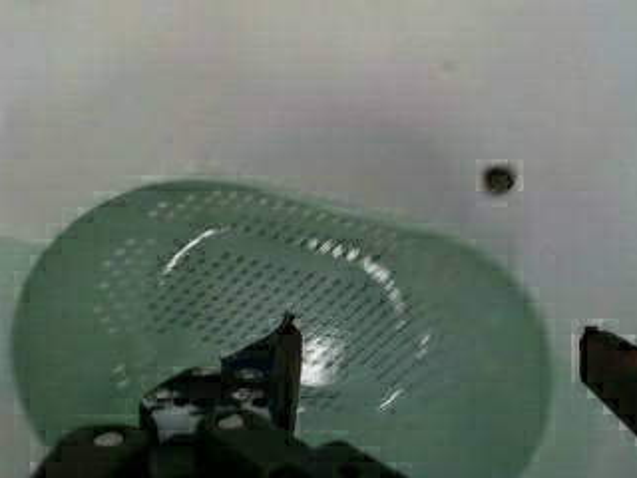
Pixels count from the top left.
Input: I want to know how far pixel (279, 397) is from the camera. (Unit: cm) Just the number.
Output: 12
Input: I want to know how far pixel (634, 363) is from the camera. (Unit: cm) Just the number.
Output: 15
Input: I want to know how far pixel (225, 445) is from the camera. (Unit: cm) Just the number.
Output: 10
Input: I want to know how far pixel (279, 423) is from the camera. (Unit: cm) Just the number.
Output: 12
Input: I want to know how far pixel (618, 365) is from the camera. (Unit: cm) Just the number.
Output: 15
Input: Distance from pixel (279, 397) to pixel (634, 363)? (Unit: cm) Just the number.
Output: 9
